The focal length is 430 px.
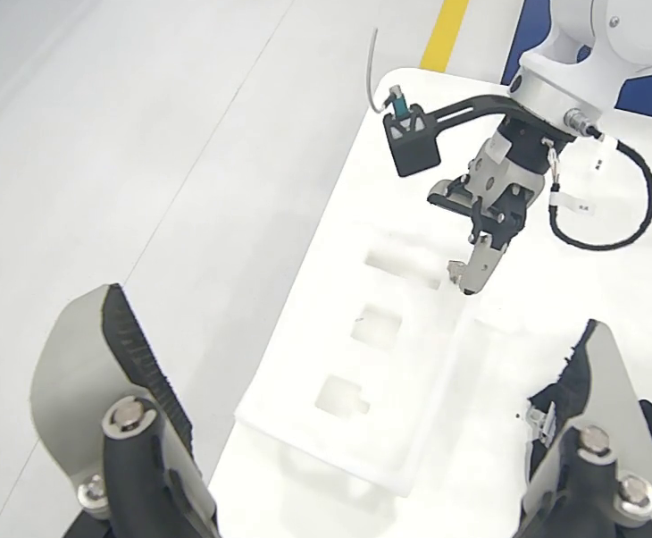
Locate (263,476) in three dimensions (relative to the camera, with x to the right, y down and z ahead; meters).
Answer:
(-0.068, 0.222, 0.448)

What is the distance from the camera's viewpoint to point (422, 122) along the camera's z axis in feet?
1.083

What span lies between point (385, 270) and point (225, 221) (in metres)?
0.927

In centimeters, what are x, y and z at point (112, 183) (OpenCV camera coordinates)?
(-70.8, -28.2, 149.1)

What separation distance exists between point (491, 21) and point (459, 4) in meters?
0.169

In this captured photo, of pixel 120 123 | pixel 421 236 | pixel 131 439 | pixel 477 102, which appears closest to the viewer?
pixel 131 439

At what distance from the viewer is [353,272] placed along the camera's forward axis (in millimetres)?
533

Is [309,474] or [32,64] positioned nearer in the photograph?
[309,474]

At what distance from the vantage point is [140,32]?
6.161 ft

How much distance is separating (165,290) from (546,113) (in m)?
1.160

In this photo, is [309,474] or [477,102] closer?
[477,102]

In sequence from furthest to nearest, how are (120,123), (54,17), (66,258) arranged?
(54,17)
(120,123)
(66,258)

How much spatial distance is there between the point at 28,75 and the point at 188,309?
1353mm

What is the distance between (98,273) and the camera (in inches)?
52.25

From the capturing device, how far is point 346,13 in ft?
5.928

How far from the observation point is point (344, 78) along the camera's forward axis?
1.623 m

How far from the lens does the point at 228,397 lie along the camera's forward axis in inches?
43.32

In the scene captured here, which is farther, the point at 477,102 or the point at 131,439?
the point at 477,102

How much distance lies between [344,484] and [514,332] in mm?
270

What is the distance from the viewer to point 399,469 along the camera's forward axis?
407mm

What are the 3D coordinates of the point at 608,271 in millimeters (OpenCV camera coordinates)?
(373, 1, 530)

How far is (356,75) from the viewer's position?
162.3cm

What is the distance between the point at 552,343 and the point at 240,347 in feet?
2.779
